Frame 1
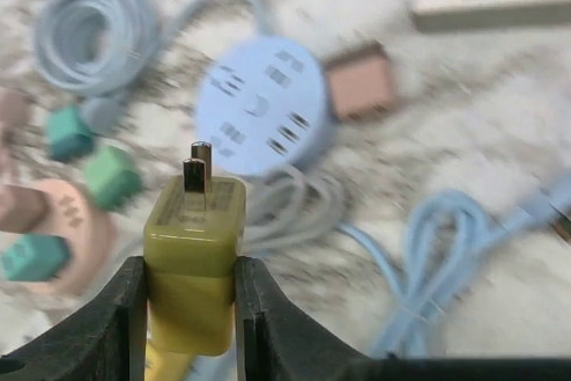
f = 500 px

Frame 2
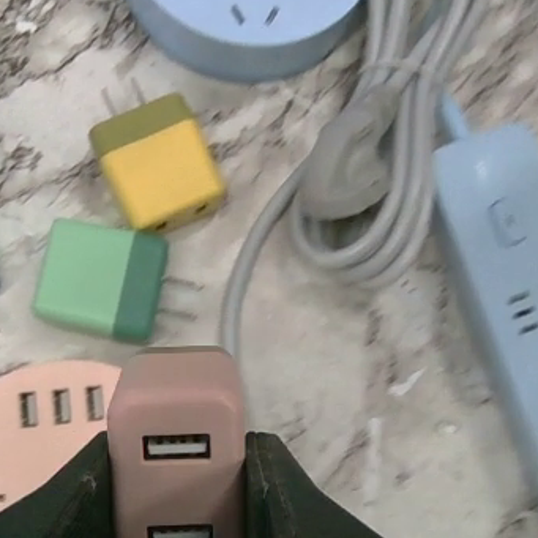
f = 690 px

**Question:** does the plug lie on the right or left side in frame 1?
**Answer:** left

